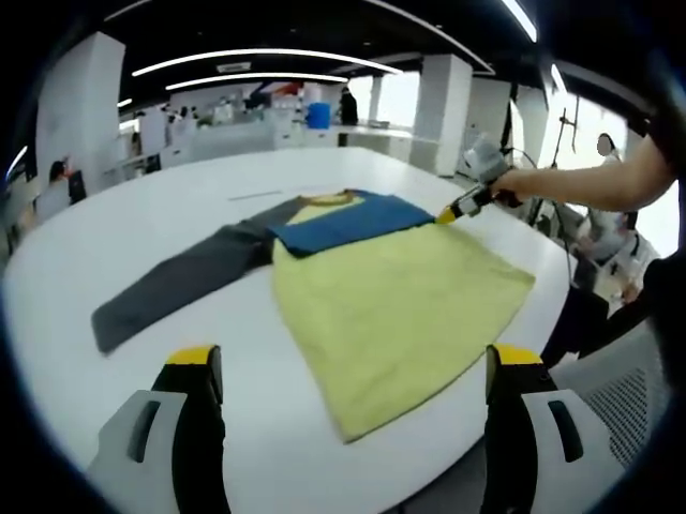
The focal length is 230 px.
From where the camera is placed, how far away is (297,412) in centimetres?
14.3

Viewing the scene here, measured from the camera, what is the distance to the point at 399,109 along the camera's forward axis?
4595 millimetres

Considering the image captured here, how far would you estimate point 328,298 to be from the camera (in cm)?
25.6

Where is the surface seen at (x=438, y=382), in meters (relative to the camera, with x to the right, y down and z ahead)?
(0.078, 0.118, 0.170)

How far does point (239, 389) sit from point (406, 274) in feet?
0.80

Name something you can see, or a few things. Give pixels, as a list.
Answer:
- white table (129,236)

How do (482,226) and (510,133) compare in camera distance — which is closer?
(482,226)

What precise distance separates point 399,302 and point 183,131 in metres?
2.54

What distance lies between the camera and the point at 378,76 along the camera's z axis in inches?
186.72

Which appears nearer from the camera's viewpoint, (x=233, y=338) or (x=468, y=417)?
(x=468, y=417)

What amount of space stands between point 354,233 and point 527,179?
1.028 ft

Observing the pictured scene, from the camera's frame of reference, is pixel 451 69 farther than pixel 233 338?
Yes

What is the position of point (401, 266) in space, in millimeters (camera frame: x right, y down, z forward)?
(69, 19, 317)

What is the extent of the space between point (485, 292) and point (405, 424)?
0.709 feet

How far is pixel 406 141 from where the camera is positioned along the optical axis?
114.15 inches

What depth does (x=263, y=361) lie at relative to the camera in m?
0.18

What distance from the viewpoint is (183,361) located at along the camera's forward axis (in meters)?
0.07

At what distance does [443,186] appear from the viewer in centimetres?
70.2
